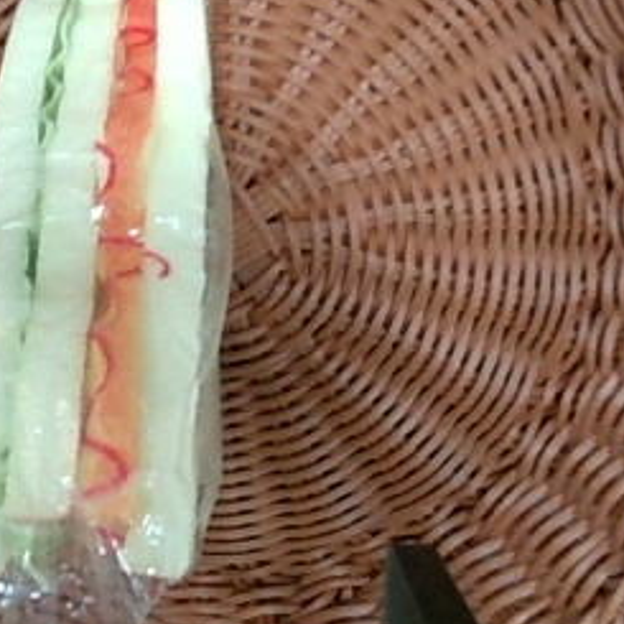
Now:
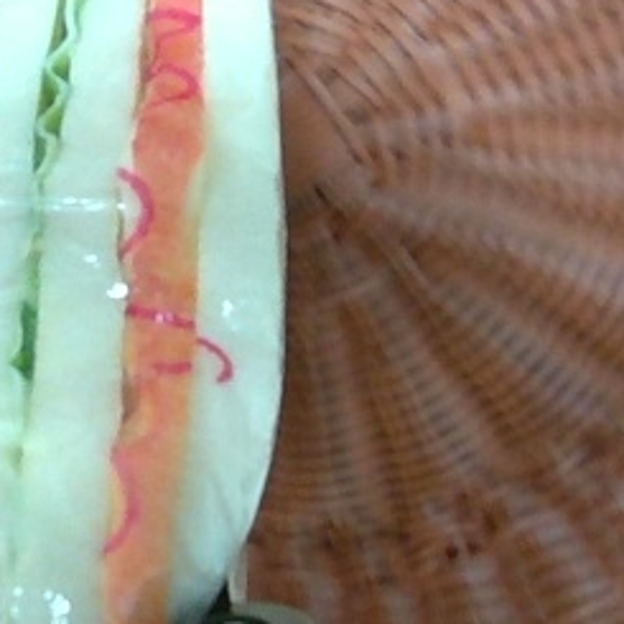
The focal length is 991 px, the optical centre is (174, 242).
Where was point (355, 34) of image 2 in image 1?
[275, 152]
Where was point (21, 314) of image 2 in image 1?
moved
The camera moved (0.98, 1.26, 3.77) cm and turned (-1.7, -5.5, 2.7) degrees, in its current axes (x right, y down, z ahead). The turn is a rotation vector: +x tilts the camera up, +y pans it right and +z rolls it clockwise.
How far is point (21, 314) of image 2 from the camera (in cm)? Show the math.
In image 1: it moved, so can't triangulate
Depth by eye ~ 13.9 cm
